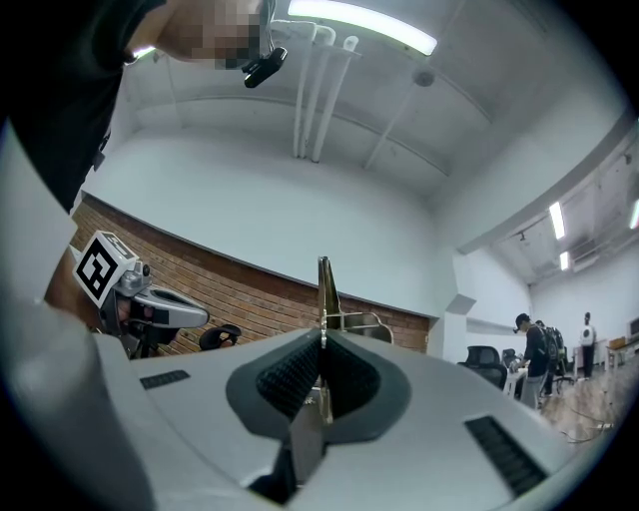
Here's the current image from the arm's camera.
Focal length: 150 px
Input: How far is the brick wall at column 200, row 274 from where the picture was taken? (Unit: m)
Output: ~0.988 meters
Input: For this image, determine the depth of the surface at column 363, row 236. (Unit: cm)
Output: ~133.2 centimeters
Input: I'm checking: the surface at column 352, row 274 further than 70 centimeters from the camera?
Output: Yes
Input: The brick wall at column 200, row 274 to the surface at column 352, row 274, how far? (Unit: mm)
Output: ~1205 millimeters
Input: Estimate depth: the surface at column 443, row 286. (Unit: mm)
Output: ~1243 millimeters
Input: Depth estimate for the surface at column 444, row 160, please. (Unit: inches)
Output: ~59.9 inches
